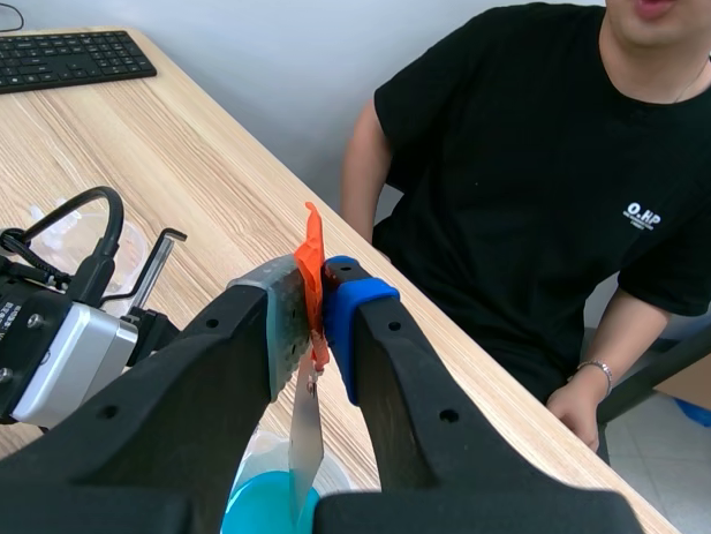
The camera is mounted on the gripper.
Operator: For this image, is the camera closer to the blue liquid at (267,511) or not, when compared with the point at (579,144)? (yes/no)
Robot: yes
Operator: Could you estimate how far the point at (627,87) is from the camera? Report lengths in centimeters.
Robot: Around 55.0 cm.
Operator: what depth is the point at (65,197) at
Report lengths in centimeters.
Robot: The camera is 51.2 cm from the point at (65,197).
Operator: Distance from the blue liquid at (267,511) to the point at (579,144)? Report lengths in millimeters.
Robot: Around 567 mm.
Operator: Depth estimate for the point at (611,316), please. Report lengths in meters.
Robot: That's 0.754 m.
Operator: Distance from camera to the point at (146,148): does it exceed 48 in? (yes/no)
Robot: no
